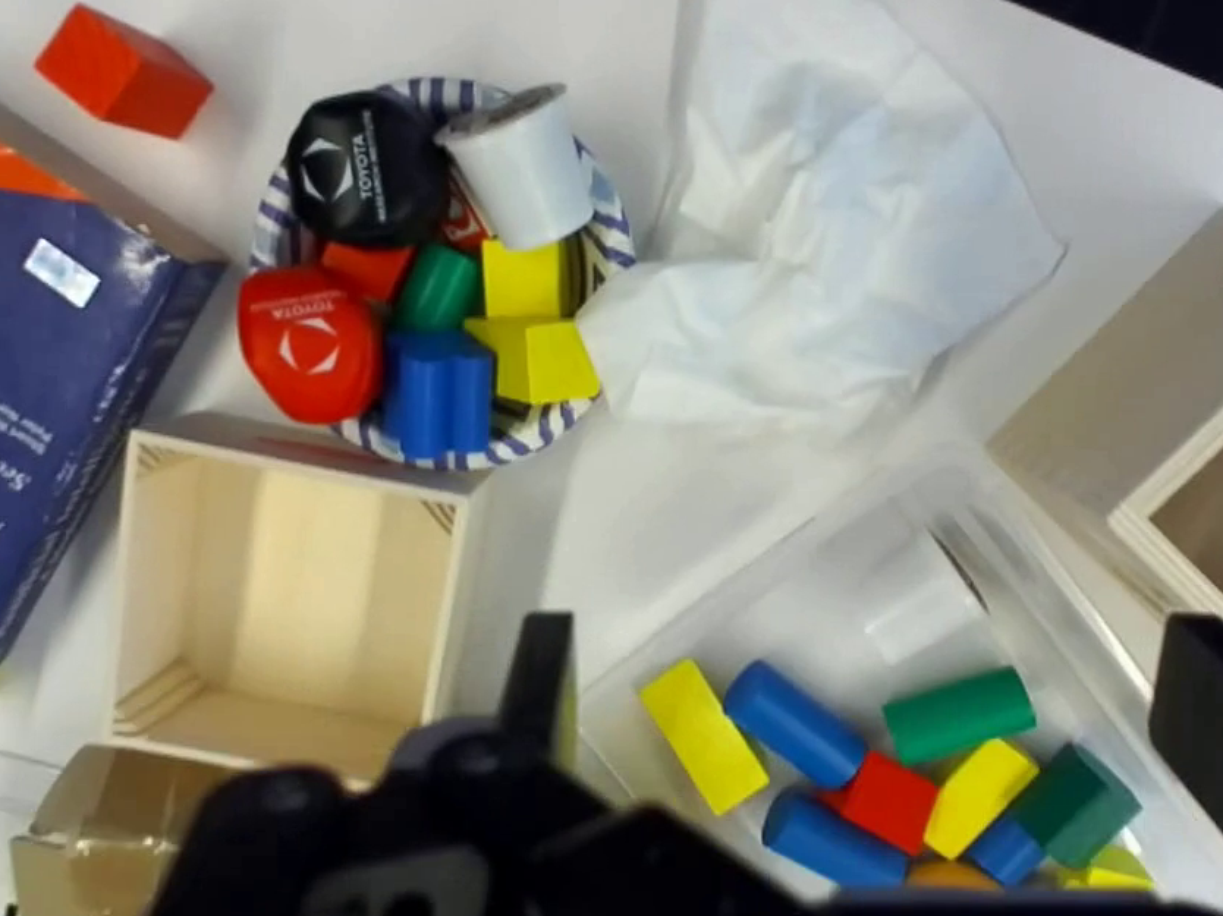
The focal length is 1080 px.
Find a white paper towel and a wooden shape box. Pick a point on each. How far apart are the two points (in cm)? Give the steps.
White paper towel: pixel (851, 239), depth ≈ 41.0 cm
Wooden shape box: pixel (296, 547), depth ≈ 46.6 cm
Offset across the image ≈ 25.9 cm
Depth offset = 46.6 - 41.0 = 5.6 cm
Straight-line distance = √(offset across the image² + depth offset²) = √(25.9² + 5.6²) = 26.5 cm
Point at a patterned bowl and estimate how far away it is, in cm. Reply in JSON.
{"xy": [525, 427], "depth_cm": 42.3}
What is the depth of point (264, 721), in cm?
46.4
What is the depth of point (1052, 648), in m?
0.465
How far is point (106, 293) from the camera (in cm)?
40.9
